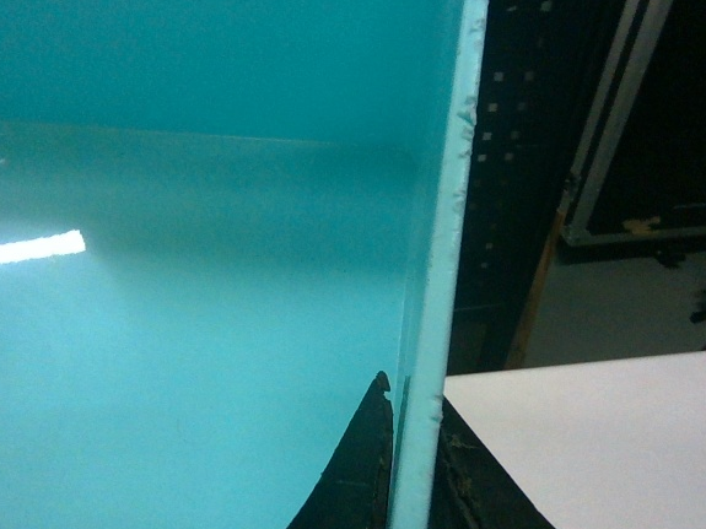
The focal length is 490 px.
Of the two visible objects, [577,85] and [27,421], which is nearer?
[27,421]

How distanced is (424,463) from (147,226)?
14.4 centimetres

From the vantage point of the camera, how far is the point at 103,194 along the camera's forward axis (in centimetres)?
18.2

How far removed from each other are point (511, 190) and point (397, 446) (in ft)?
2.242

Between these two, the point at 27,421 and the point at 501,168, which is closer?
the point at 27,421

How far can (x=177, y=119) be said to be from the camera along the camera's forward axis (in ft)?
0.605

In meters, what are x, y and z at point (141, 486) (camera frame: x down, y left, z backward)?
(0.069, 0.066, -0.151)

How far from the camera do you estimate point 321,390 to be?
0.516 feet

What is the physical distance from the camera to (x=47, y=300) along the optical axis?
0.562 feet

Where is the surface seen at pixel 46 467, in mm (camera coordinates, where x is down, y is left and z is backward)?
(65, 97, -155)

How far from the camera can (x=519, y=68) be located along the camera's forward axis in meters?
0.583

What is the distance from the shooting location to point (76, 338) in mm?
167

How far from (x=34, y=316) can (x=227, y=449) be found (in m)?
0.083

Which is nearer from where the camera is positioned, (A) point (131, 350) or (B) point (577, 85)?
(A) point (131, 350)

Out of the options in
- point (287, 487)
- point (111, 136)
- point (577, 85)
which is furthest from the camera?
point (577, 85)

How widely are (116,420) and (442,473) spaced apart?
0.124 metres

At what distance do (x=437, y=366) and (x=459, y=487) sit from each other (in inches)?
0.69

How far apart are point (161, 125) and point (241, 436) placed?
11.8 cm

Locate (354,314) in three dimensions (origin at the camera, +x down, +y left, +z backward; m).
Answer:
(0.017, 0.000, -0.165)

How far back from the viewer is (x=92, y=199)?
182 millimetres

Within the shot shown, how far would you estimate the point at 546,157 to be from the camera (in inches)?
26.89

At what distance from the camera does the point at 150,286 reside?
17.2 centimetres

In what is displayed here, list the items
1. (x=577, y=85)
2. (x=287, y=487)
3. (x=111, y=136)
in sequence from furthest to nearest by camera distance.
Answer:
(x=577, y=85), (x=111, y=136), (x=287, y=487)
